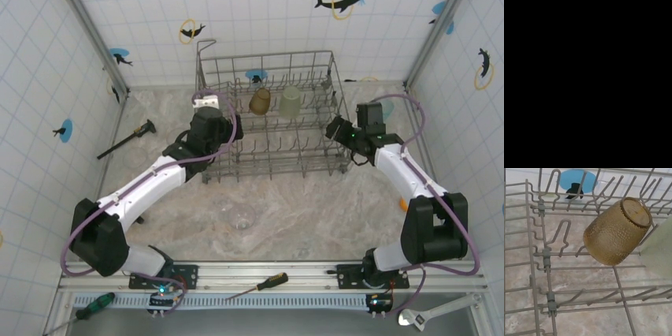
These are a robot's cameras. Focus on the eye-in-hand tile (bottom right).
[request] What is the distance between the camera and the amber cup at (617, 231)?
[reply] 277 mm
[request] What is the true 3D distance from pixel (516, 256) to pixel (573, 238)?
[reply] 114 mm
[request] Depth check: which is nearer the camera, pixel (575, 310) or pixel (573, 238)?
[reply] pixel (575, 310)
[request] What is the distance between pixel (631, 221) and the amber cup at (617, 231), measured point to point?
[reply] 23 mm
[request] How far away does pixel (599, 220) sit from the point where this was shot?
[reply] 295 mm
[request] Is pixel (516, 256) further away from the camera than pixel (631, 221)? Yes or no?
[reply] yes
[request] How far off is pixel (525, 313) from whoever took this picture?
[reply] 321 mm
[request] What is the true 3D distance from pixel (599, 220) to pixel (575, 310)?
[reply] 143 mm
